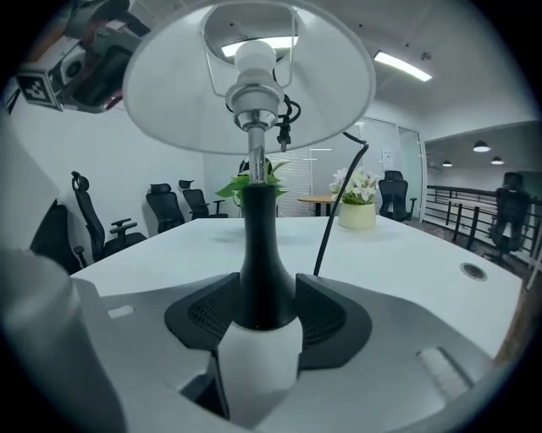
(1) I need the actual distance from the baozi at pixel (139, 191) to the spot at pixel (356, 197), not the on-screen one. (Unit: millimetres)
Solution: no baozi visible
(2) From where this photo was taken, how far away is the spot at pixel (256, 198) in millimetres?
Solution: 111
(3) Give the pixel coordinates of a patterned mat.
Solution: not visible
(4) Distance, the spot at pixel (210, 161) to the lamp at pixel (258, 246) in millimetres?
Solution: 2776
